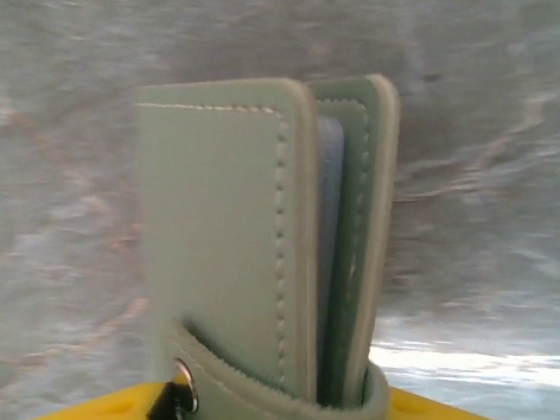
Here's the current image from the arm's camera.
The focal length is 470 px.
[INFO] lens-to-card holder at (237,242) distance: 3.1 inches.
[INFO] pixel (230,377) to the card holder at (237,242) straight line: 0.9 inches.
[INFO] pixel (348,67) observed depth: 4.4 inches.
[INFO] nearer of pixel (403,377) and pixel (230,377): Pixel (230,377).
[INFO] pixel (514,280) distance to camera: 4.5 inches.
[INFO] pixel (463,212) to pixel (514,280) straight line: 0.8 inches.
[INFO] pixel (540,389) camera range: 4.7 inches.
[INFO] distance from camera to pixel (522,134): 4.3 inches.
